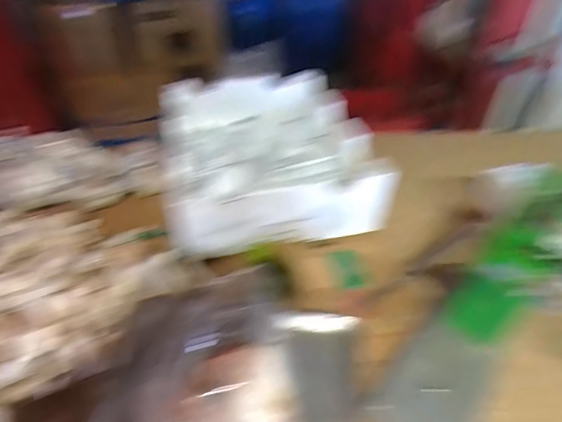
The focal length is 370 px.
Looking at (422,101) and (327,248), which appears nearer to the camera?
(327,248)

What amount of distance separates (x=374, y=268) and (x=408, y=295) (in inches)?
3.28

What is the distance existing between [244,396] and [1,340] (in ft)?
1.378

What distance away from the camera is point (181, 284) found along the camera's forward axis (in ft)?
2.287

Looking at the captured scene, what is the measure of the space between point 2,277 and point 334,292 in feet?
1.907

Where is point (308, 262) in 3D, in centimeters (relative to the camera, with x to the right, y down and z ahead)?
(5.8, 10.7, 75.8)

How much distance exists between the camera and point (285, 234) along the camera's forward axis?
77.7cm

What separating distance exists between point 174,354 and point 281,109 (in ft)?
2.900

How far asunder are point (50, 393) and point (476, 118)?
1904mm

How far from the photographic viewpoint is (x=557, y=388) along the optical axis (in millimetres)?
583

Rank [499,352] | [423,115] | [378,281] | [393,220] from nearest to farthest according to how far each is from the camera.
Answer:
[499,352] → [378,281] → [393,220] → [423,115]

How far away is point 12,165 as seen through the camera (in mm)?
865

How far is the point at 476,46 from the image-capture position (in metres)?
1.659

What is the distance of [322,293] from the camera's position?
28.34 inches

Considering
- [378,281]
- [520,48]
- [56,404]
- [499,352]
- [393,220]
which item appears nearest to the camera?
[56,404]

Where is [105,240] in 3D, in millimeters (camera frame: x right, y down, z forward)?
(-370, 61, 771)

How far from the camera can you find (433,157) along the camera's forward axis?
3.554 feet

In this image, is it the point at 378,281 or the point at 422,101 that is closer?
the point at 378,281

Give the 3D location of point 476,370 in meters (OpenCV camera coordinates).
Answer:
(0.317, 0.259, 0.595)

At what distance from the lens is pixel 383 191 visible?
30.30 inches

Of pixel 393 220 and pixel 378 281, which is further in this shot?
pixel 393 220

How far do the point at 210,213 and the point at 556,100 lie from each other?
1.675 m

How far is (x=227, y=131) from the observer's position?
1.070 metres
